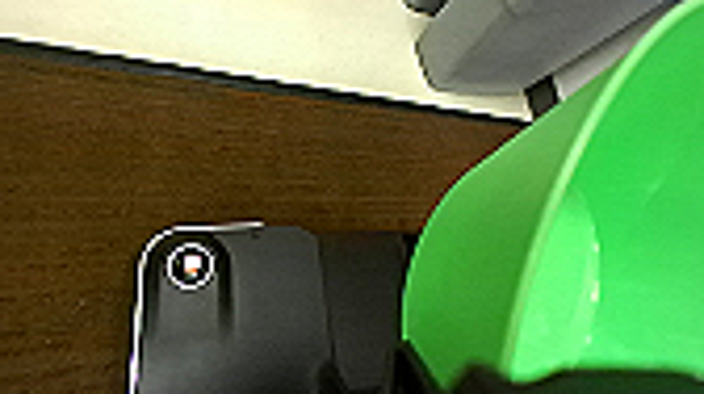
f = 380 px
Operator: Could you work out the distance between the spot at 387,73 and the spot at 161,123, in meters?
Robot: 0.606 meters.
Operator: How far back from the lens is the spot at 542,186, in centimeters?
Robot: 9.9 centimeters.
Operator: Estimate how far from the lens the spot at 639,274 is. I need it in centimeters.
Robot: 17.0 centimeters.
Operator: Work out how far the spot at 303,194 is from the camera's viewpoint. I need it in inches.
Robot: 33.7 inches.
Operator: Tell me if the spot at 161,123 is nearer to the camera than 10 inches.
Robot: No.
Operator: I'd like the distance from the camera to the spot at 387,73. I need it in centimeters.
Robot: 107.0 centimeters.
